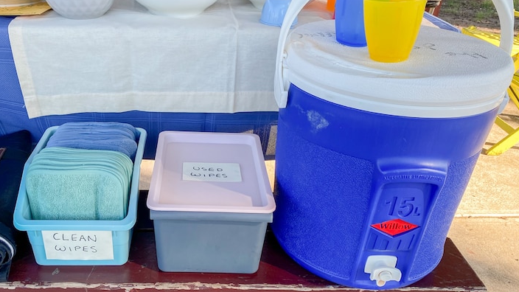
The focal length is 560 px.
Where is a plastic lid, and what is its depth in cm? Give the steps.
Location: (407, 82)
Edge pixels: (285, 65), (509, 82)
Apparent size = √((509 − 285)² + (82 − 65)²) = 225 px
True size ≈ 29.1 cm
Depth = focal length × true size / apparent size = 560 × 29.1 / 225 = 72.4 cm
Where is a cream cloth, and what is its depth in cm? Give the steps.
Location: (150, 59)
Edge pixels: (15, 63), (329, 17)
Apparent size = √((329 − 15)² + (63 − 17)²) = 317 px
True size ≈ 56.7 cm
Depth = focal length × true size / apparent size = 560 × 56.7 / 317 = 100.2 cm
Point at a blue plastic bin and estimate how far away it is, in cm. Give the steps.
Location: (80, 229)
Edge pixels: (29, 238), (136, 210)
Apparent size = √((136 − 29)² + (238 − 210)²) = 111 px
True size ≈ 17.2 cm
Depth = focal length × true size / apparent size = 560 × 17.2 / 111 = 86.8 cm
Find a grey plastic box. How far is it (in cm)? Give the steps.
Location: (210, 202)
Edge pixels: (206, 133), (213, 271)
Apparent size = √((213 − 206)² + (271 − 133)²) = 138 px
True size ≈ 21.9 cm
Depth = focal length × true size / apparent size = 560 × 21.9 / 138 = 88.9 cm
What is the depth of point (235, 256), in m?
0.883
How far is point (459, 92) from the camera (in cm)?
69.7
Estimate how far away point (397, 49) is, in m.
0.732
